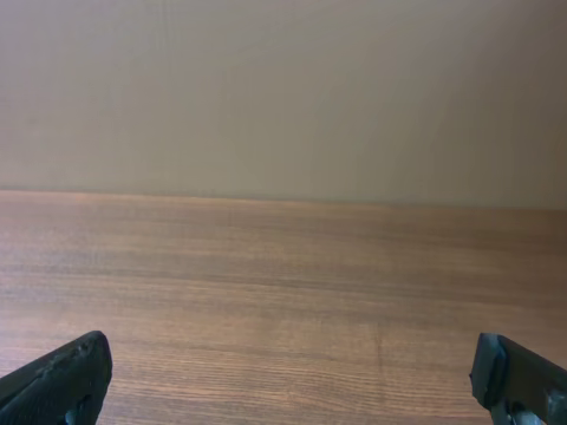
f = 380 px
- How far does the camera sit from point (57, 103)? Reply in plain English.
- In camera coordinates, point (57, 103) has a depth of 23.9 inches.
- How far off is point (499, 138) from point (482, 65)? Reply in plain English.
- The 3D distance between point (482, 65) and point (499, 138) comes to 4.5 inches.
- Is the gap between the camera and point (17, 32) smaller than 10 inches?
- no
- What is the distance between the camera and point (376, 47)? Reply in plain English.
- Relative to the camera, point (376, 47) sits at a depth of 20.9 inches.
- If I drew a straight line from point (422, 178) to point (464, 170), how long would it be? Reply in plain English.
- Point (422, 178) and point (464, 170) sit about 2.6 inches from each other.
